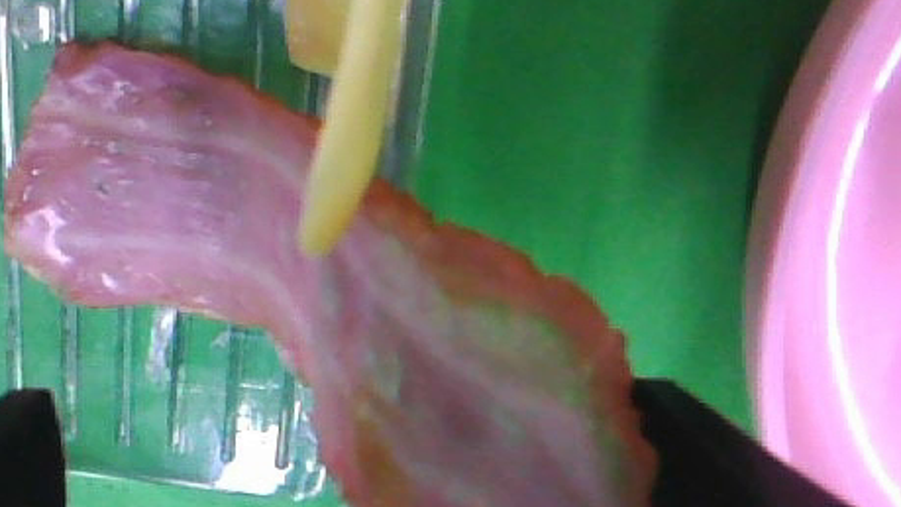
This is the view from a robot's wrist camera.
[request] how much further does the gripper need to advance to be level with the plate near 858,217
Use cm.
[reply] 4.5 cm along the approach axis.
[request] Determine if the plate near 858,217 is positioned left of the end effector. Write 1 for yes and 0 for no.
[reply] 0
